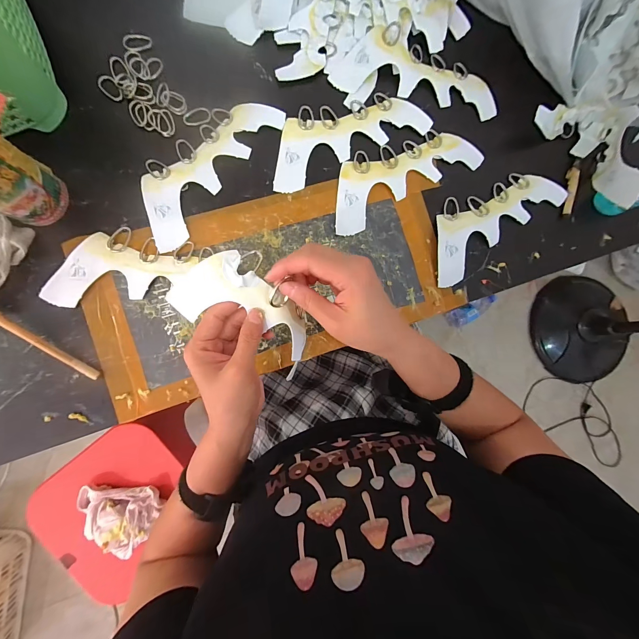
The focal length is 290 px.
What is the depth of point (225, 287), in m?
0.273
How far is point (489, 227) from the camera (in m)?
0.388
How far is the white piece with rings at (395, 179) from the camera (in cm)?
38.6
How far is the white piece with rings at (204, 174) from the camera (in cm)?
35.7
